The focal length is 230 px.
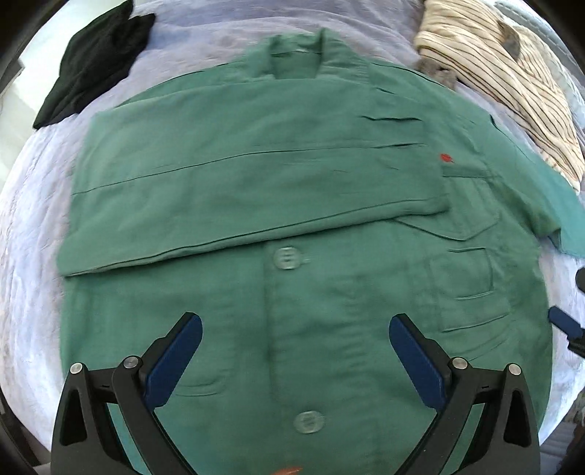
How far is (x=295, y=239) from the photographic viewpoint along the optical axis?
15.1cm

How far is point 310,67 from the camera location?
0.666 ft

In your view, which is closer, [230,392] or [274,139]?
[230,392]

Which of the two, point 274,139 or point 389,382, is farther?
point 274,139

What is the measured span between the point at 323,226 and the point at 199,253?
87mm

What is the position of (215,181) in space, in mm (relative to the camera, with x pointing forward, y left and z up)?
(161, 59, 50)

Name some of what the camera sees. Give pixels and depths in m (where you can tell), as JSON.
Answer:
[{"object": "large green button-up shirt", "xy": [329, 292], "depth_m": 0.141}, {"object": "lilac bedspread", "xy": [29, 256]}, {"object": "cream striped garment", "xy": [505, 77]}, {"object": "black garment", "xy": [91, 62]}]

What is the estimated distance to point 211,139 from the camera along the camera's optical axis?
17.3 cm

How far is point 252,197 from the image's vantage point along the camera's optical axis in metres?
0.157

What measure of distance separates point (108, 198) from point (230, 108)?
0.146m

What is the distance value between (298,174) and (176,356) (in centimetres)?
13.7

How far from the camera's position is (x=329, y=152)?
16.3 cm

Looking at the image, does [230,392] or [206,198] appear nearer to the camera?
[230,392]

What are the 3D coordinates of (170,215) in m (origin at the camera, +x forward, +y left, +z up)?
(0.155, 0.093, 0.025)

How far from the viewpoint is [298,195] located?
15.5 cm

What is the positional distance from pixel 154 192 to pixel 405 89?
28.2cm

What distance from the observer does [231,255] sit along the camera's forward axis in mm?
149

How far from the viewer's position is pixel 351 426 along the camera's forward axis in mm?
104
